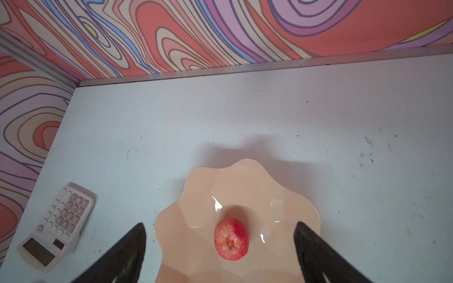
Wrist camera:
Relative to the small red apple located at 230,232, the gripper is on the left.
Horizontally, the gripper falls on this side of the bowl located at 238,192 in the photo: left
